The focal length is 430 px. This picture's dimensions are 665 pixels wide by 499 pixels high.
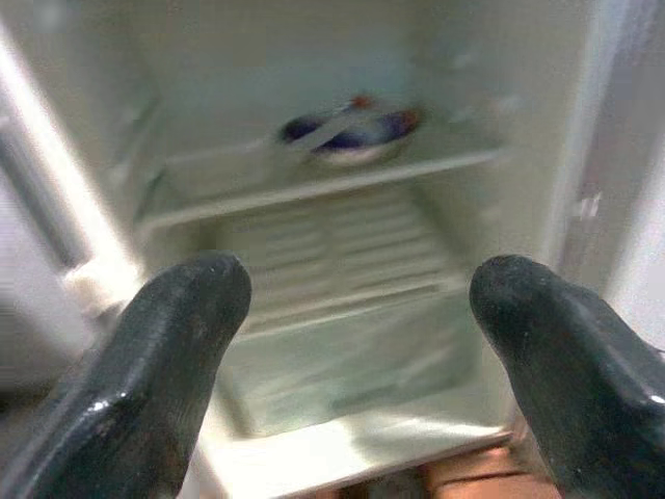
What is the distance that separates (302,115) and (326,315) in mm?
255

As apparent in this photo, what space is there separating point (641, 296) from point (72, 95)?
0.476 meters

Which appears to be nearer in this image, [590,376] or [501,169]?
[590,376]

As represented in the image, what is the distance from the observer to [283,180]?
0.455 m

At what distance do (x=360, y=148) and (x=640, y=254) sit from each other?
0.268 meters

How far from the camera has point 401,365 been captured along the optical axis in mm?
638

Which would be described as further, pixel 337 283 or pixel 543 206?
pixel 337 283

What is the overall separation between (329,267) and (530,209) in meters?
0.263

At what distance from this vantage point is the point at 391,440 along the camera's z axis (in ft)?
2.117

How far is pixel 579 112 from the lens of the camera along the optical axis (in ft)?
1.180

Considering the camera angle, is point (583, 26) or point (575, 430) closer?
point (575, 430)

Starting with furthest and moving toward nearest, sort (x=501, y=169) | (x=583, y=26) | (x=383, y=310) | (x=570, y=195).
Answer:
1. (x=383, y=310)
2. (x=501, y=169)
3. (x=570, y=195)
4. (x=583, y=26)

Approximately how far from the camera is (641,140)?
0.320 metres

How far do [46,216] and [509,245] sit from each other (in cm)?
45.4

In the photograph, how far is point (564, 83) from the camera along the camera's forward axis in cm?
36.7

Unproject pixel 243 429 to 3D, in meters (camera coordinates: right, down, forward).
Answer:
(-0.138, 0.267, 0.631)

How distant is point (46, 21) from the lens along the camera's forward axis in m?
0.308

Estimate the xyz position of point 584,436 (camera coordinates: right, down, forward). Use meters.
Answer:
(0.038, 0.029, 0.066)

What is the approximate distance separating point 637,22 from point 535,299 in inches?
13.01

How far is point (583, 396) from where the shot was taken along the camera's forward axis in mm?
65

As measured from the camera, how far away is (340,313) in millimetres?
537

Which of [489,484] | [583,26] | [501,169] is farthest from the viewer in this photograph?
[489,484]

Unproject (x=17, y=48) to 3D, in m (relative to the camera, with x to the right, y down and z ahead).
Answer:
(-0.201, -0.128, 0.268)
